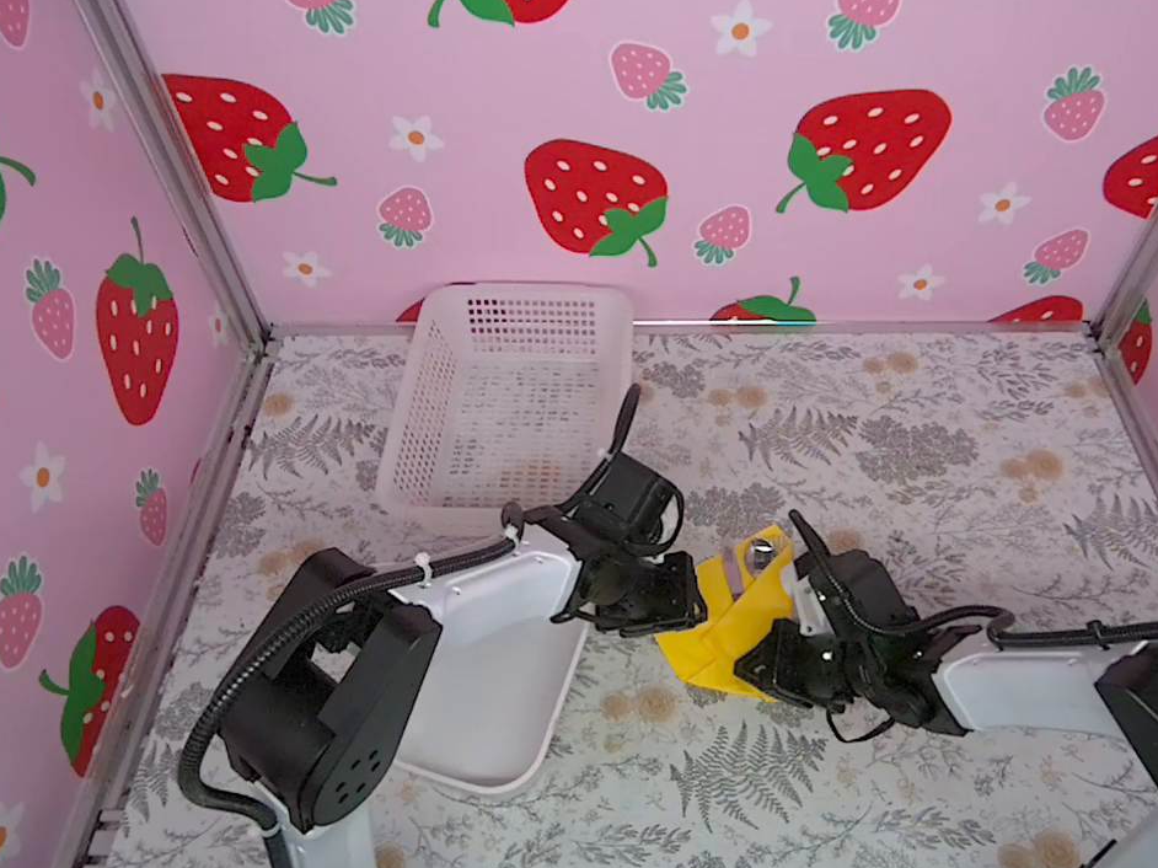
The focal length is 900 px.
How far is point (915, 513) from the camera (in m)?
1.054
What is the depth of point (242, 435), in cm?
115.1
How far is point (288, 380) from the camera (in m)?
1.187
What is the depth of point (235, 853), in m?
0.817
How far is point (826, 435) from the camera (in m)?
1.132
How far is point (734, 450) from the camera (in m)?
1.118
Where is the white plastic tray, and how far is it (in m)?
(492, 724), 0.914 m
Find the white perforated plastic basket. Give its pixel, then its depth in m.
(508, 392), 1.170 m
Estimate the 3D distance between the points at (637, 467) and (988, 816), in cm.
47.3
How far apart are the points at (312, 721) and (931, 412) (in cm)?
88.3
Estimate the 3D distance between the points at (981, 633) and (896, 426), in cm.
48.7
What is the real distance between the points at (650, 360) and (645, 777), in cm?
54.9
